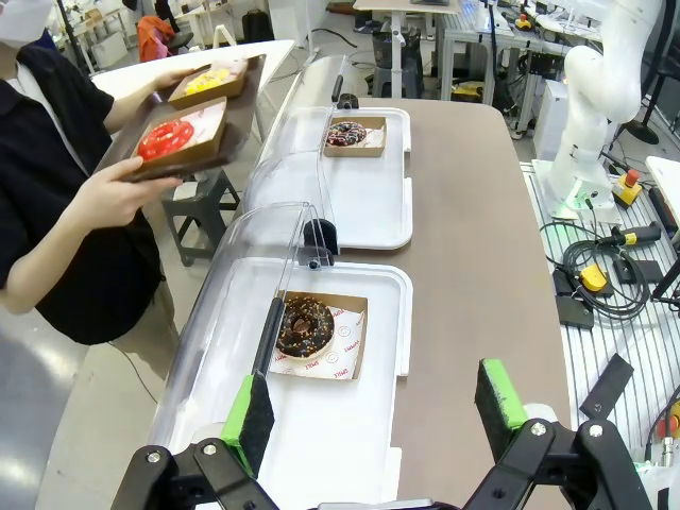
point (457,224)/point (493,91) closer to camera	point (457,224)
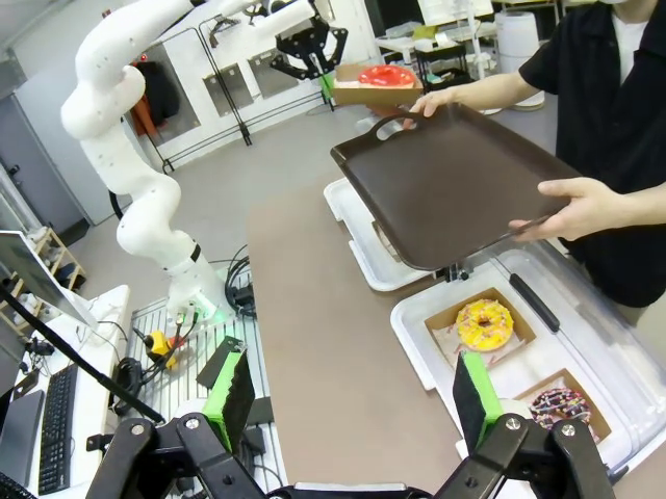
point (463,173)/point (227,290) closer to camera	point (463,173)
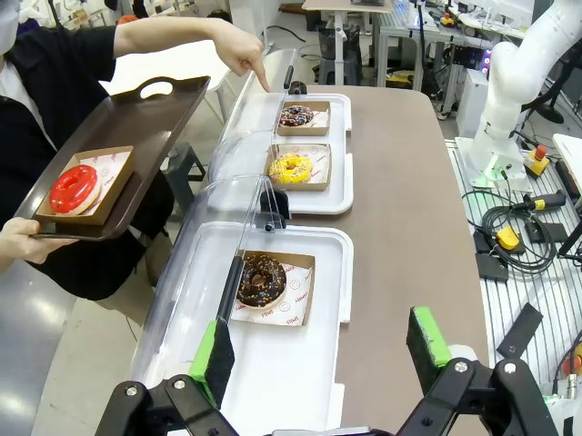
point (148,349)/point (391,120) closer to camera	point (148,349)
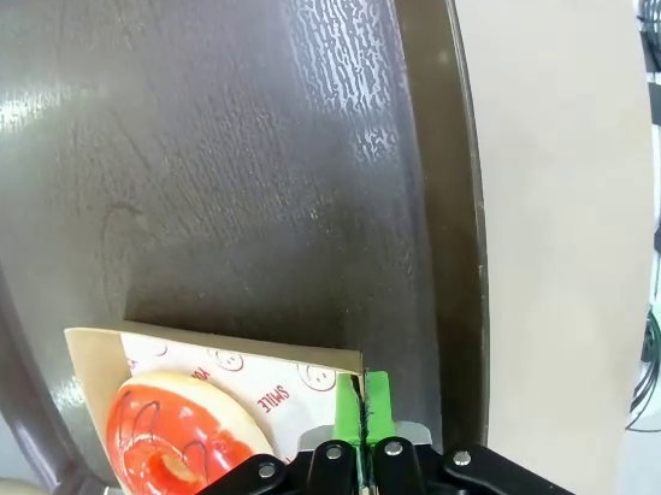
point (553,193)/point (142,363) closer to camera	point (142,363)
